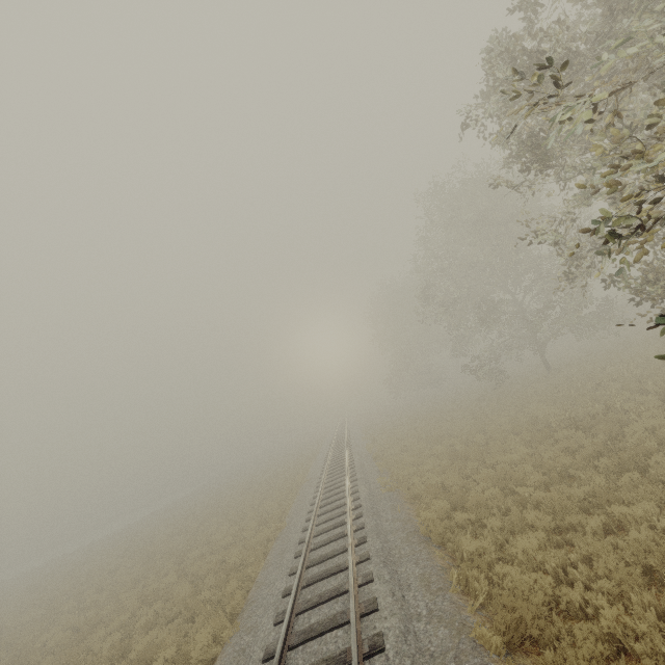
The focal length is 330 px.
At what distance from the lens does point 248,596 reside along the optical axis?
10.0 metres

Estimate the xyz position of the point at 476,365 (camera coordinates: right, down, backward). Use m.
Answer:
(12.65, 2.88, -29.22)

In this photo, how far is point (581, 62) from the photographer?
7.30 m

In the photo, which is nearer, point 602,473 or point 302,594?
point 302,594

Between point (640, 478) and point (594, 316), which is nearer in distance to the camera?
point (640, 478)

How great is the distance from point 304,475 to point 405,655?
2150 cm

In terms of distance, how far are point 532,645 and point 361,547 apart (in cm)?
510

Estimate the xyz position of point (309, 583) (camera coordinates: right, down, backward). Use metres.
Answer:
(-0.62, 6.60, -8.75)

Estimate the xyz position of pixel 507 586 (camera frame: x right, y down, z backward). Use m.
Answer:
(3.38, 4.90, -6.41)

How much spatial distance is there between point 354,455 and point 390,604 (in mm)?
17973

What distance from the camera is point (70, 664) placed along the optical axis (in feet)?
34.3

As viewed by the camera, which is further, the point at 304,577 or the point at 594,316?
the point at 594,316

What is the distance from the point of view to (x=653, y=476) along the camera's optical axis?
26.1 ft

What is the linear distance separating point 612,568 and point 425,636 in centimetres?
341

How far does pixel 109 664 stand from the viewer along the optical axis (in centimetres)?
937

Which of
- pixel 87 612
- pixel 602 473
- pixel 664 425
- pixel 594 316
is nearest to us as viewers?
pixel 602 473

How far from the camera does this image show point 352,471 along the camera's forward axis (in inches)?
765

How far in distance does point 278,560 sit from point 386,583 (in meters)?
5.64

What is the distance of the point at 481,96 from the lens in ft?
33.0

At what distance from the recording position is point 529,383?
82.0ft

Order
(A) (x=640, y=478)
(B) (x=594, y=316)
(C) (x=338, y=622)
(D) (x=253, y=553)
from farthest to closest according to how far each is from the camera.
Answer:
(B) (x=594, y=316)
(D) (x=253, y=553)
(A) (x=640, y=478)
(C) (x=338, y=622)
